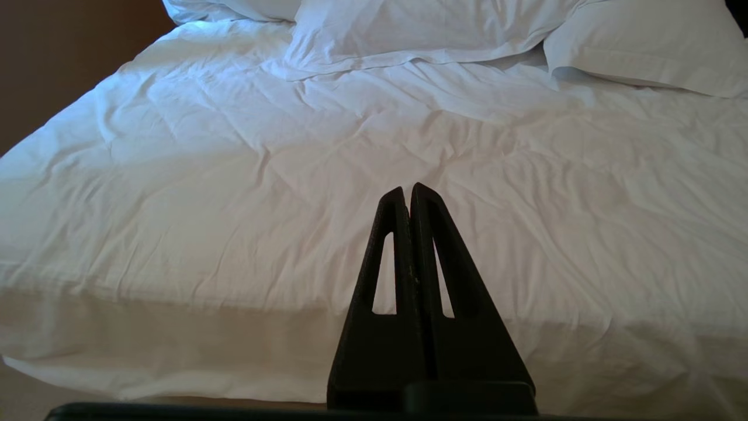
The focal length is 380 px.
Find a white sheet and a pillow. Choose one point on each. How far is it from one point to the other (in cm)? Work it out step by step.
White sheet: pixel (193, 189), depth ≈ 62.2 cm
Pillow: pixel (354, 34), depth ≈ 93.2 cm
Gap in the image plane ≈ 47.2 cm
Depth gap = 93.2 − 62.2 = 31.0 cm
Straight-line distance = √(gap in the image plane² + depth gap²) = √(47.2² + 31.0²) = 56.5 cm
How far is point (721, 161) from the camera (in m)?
0.64
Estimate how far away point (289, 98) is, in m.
0.85
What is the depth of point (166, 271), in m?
0.52
